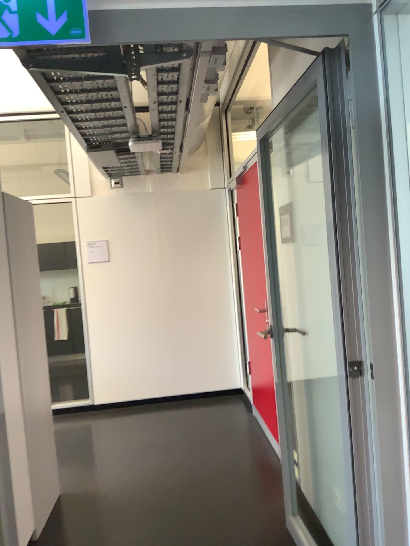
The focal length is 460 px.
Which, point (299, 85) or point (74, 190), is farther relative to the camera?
point (74, 190)

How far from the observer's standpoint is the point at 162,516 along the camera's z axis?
2602 mm

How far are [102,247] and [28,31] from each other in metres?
3.37

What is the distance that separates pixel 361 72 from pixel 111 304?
3611mm

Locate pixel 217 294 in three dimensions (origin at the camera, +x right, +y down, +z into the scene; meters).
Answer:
(0.12, 0.23, 4.67)

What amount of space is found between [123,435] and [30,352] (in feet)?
5.28

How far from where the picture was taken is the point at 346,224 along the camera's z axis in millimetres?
1471

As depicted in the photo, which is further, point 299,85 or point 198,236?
point 198,236

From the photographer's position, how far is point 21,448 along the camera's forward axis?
227 centimetres

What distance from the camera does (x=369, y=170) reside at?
4.53 feet

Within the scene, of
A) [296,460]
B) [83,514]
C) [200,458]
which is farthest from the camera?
[200,458]

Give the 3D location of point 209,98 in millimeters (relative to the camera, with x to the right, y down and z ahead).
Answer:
(18, -905, 2383)

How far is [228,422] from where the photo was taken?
3.98 meters

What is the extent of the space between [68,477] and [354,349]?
98.9 inches

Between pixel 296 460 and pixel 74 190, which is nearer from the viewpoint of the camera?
pixel 296 460

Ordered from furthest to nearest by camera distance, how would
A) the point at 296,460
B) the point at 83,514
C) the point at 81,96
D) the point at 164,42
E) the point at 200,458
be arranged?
the point at 200,458, the point at 83,514, the point at 296,460, the point at 81,96, the point at 164,42

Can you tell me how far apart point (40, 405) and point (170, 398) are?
2045 mm

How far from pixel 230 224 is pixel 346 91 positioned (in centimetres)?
324

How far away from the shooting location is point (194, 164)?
4.65 metres

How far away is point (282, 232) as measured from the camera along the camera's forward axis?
2.52m

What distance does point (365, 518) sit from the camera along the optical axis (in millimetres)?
1502

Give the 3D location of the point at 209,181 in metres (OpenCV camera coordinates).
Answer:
(0.03, -0.91, 4.63)

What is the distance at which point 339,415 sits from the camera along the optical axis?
65.3 inches
